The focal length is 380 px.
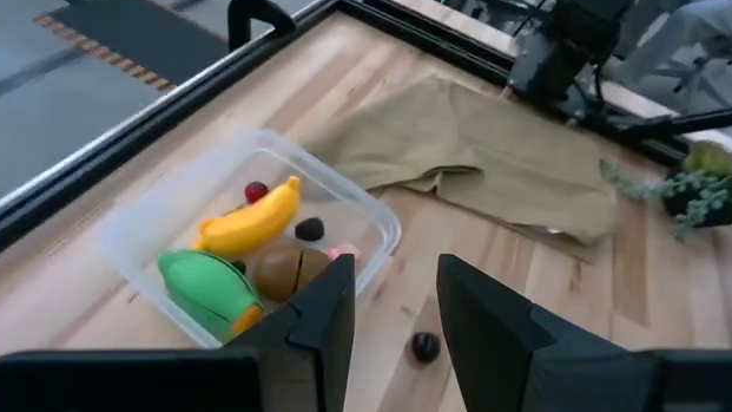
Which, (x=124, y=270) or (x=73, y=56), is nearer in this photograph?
(x=124, y=270)

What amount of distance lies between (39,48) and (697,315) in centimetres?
229.3

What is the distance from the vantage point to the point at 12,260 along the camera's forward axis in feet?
0.985

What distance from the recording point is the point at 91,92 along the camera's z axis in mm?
1551

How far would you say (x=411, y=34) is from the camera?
2.036ft

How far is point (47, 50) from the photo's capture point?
164.2cm

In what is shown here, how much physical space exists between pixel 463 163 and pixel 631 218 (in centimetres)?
23.8

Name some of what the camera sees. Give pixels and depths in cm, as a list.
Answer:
- brown kiwi (289, 272): 29.2 cm
- red berry (257, 191): 35.9 cm
- yellow banana (250, 220): 32.2 cm

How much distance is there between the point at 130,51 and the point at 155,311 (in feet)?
6.190

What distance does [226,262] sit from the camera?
0.965ft

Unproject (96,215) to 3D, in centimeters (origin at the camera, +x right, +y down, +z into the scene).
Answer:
(-23.9, 0.8, 33.6)

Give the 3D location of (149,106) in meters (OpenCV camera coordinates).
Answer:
(-0.231, -0.105, 0.405)

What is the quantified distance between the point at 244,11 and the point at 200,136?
22.3 cm

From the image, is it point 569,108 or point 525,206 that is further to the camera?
point 569,108

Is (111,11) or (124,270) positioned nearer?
(124,270)

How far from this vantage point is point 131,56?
173.2 centimetres

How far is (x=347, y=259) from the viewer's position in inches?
3.98

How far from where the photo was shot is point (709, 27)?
0.445 meters
